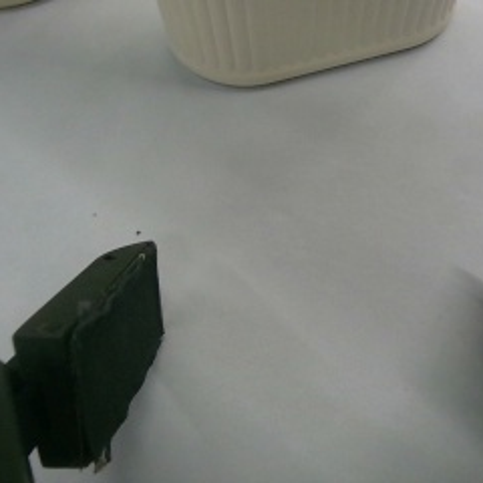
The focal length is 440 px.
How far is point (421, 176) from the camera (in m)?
0.121
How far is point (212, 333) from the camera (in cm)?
10.3
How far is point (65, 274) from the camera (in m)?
0.110
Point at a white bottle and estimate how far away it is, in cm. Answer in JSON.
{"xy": [250, 43], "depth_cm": 12.3}
